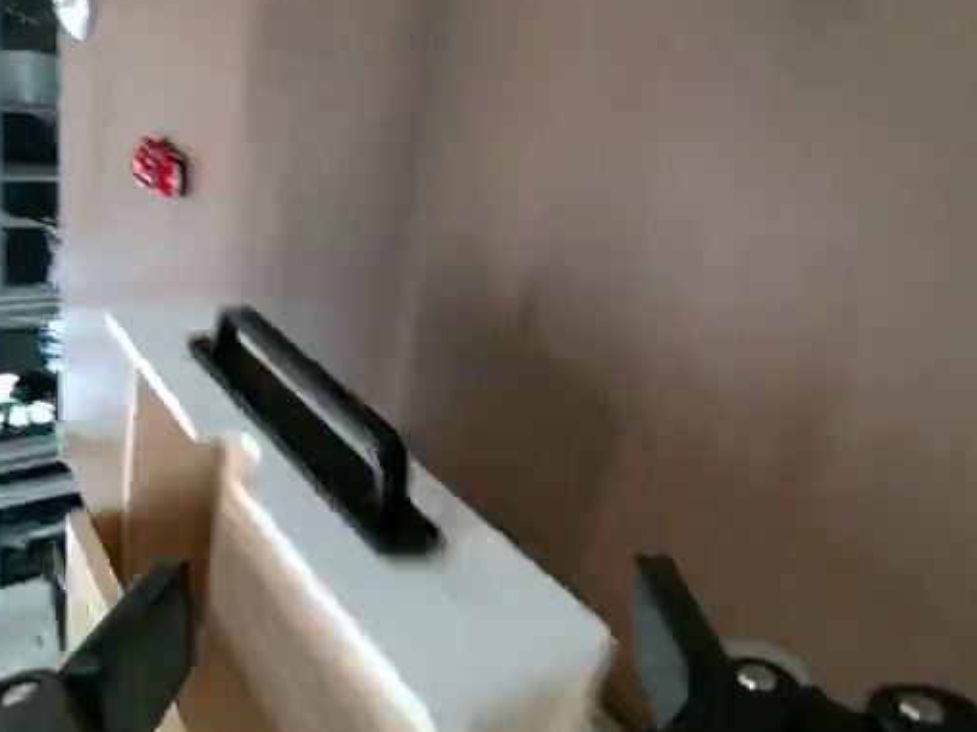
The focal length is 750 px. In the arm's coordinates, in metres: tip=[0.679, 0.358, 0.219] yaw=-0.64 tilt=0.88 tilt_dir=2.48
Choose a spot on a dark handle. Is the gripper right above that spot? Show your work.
Dark handle: at (313, 424)
Where the gripper would land: (860, 401)
Error right in the picture ≈ -0.161 m
Error up in the picture ≈ -0.014 m
Picture right, in the arm's axes = (cos(yaw), sin(yaw)) = (cos(-0.64), sin(-0.64)) = (0.802, -0.597)
Picture up, in the arm's axes = (-sin(yaw), cos(yaw)) = (0.597, 0.802)
Move = error right × picture right + error up × picture up = -0.161 × (0.802, -0.597) + (-0.014) × (0.597, 0.802) = (-0.137, 0.085) m
Target = tip + move = (0.679, 0.358) + (-0.137, 0.085) = (0.542, 0.443) m
Length of the move = √((-0.137)² + 0.085²) = 0.161 m
Lined up (within 0.02 m)? 0.161 ≥ 0.02, so no
